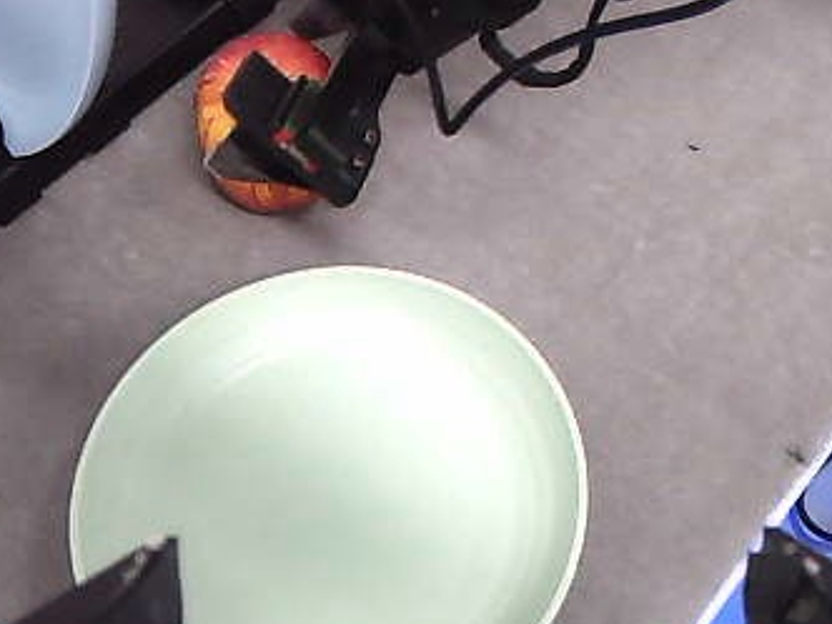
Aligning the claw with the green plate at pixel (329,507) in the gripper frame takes 56 mm left and 155 mm down.
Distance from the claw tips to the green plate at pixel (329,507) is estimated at 340 mm.
